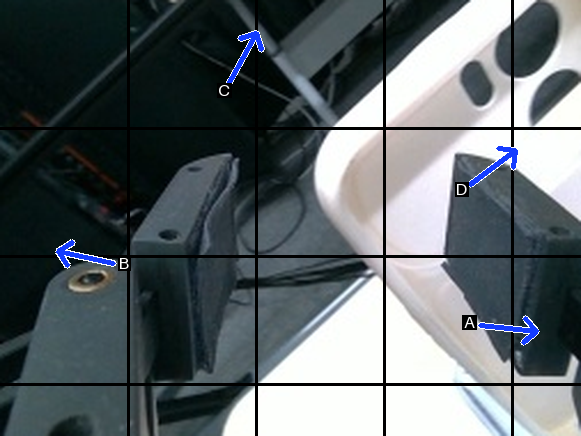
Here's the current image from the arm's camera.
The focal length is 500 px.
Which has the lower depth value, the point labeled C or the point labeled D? the point labeled D
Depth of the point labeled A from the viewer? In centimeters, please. around 7.7 cm
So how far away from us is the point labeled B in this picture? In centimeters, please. around 130.3 cm
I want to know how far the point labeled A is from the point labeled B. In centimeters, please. around 137.9 cm
